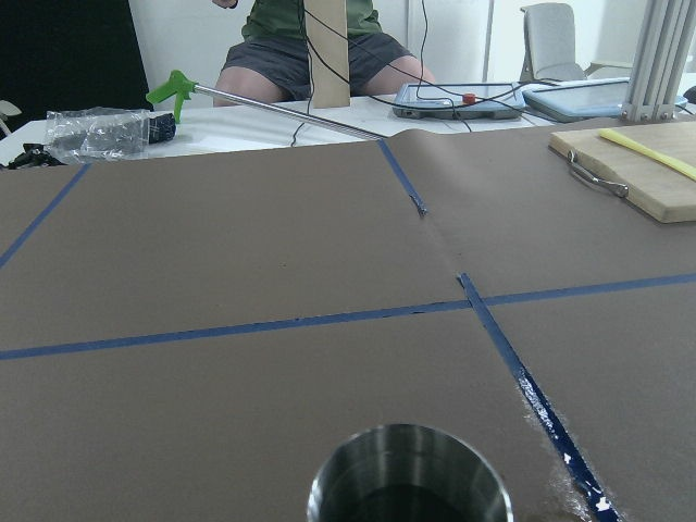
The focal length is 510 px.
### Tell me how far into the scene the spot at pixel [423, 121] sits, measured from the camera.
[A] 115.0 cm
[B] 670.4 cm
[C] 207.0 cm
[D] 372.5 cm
A

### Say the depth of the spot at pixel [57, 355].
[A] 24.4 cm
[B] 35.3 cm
B

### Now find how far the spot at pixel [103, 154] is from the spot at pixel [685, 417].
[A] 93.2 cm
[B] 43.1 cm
A

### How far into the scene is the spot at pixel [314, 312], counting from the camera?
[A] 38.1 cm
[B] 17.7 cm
A

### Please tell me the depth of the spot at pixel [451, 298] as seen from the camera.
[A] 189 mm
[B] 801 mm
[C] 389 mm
C

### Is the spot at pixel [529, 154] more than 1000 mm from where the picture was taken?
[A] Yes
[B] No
B

